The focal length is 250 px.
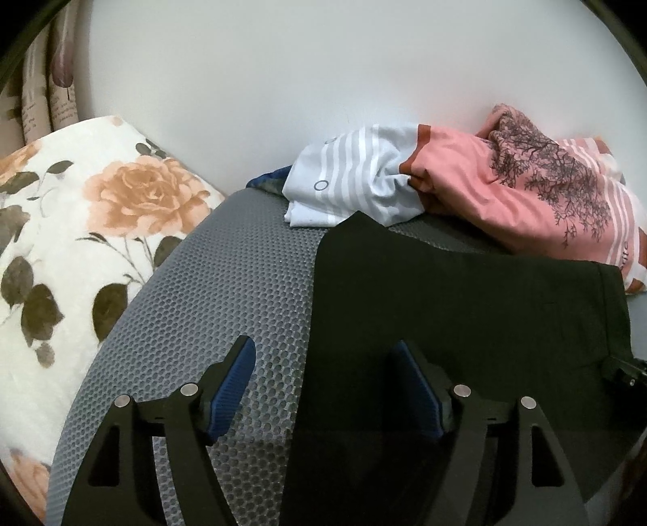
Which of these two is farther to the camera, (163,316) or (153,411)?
(163,316)

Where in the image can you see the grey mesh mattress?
(225, 290)

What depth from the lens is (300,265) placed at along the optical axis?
0.623ft

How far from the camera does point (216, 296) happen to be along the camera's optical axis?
16.6 centimetres

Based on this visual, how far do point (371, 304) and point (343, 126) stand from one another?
267mm

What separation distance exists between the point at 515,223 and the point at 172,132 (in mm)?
487

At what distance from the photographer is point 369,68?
0.765 feet

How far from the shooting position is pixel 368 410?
104 mm

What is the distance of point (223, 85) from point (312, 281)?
0.318 meters

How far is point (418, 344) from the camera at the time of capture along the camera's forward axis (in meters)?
0.123

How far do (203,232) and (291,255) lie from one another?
0.099m

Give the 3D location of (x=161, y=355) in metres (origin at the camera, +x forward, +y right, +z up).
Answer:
(0.127, -0.102, -0.051)

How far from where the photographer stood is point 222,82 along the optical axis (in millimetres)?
257

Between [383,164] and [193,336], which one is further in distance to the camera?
[383,164]

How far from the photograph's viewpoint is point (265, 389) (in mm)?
120

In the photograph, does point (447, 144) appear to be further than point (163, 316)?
Yes

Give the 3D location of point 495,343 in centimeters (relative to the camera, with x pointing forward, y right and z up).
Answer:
(11.5, 10.1, -4.0)

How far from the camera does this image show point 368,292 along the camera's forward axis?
0.470 feet
